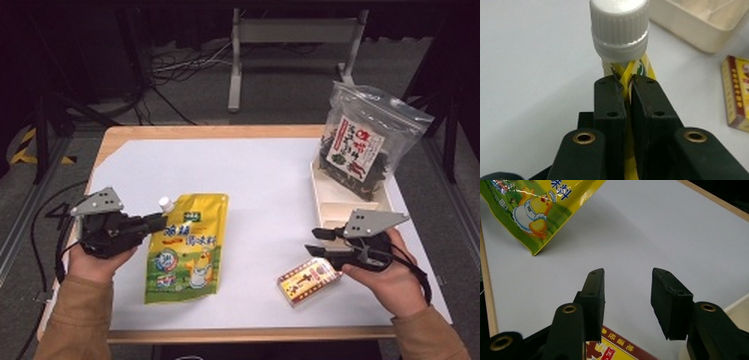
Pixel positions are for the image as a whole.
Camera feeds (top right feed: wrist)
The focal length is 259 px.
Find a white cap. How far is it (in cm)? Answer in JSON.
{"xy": [619, 12], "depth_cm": 9.7}
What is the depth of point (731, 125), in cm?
32.2
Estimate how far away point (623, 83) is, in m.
0.115
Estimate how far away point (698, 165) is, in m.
0.065
